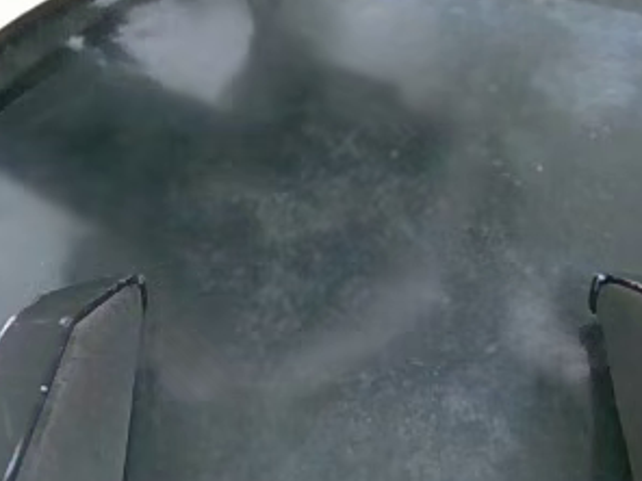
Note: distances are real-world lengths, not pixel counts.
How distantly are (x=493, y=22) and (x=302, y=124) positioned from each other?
4.4cm

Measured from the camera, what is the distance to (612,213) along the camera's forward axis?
0.124 m

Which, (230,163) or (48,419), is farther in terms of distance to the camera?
(230,163)

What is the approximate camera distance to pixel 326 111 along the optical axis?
13.7 cm

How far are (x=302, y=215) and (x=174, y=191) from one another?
20mm

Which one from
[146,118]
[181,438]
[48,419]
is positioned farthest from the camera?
[146,118]

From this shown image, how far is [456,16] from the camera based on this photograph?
0.155 metres

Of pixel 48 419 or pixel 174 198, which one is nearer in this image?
pixel 48 419

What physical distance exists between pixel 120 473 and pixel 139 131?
61mm

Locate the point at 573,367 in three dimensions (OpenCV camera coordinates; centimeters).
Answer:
(3.1, 1.6, 10.7)

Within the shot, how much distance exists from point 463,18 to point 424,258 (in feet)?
0.186

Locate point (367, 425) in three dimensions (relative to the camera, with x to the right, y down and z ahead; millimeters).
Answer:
(5, 22, 103)

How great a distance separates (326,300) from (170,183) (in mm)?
32

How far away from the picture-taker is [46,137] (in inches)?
5.25

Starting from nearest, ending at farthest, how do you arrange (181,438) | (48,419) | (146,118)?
(48,419) → (181,438) → (146,118)

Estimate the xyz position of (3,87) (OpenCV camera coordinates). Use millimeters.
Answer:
(-52, -25, 138)

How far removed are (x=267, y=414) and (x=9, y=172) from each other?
57mm

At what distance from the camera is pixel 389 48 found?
14.7cm

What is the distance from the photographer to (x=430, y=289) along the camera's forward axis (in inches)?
4.55

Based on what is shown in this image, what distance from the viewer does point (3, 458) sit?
0.209ft

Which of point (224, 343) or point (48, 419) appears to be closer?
point (48, 419)

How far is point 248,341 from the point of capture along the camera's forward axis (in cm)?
11.0

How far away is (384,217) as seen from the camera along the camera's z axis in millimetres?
124
